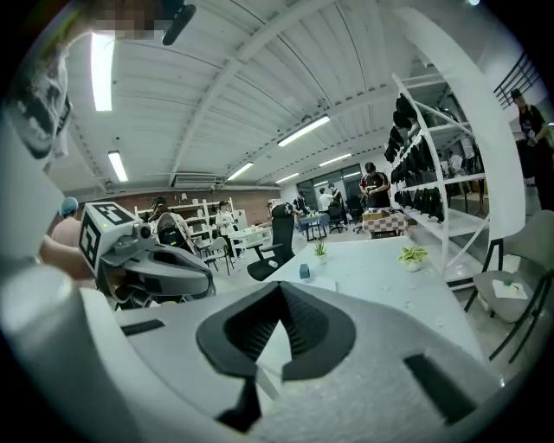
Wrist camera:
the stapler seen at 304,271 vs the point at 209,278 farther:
stapler seen at 304,271
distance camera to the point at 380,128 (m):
2.83
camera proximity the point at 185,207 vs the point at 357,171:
point at 185,207
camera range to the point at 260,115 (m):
2.09
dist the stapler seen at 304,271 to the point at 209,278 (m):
0.35
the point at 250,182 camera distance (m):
5.36
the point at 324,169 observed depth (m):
5.16
